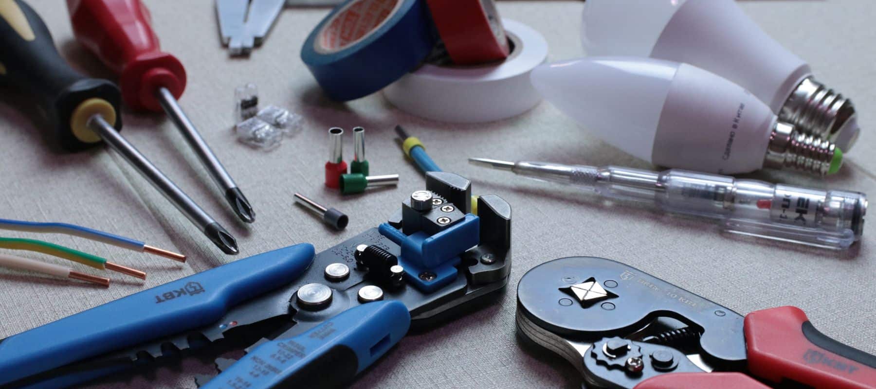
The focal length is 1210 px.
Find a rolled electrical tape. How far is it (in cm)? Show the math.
Pixel: (475, 84)
Opposite edges: (398, 107), (547, 56)
Size in pixels = sqrt((547 - 398)^2 + (107 - 56)^2) = 157 px
Real size: about 6.0 cm
Depth = focal length * real size / size in pixels = 1210 * 6.0 / 157 = 46.2 cm
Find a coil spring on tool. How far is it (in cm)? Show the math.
Pixel: (674, 337)
Opposite edges: (642, 341), (699, 335)
Size in pixels = sqrt((699 - 642)^2 + (341 - 335)^2) = 57 px
Real size: about 1.6 cm
Depth = focal length * real size / size in pixels = 1210 * 1.6 / 57 = 34.0 cm
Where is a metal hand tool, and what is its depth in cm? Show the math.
Pixel: (718, 200)
Opposite edges: (468, 161), (861, 224)
Size in pixels = sqrt((861 - 468)^2 + (224 - 161)^2) = 398 px
Real size: about 13.2 cm
Depth = focal length * real size / size in pixels = 1210 * 13.2 / 398 = 40.1 cm
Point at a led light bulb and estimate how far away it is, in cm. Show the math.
Pixel: (679, 114)
Opposite edges: (532, 75), (839, 162)
Size in pixels = sqrt((839 - 532)^2 + (162 - 75)^2) = 319 px
Real size: about 11.1 cm
Depth = focal length * real size / size in pixels = 1210 * 11.1 / 319 = 42.1 cm
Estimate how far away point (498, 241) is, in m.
0.36
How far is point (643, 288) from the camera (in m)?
0.35
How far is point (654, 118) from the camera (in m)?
0.42
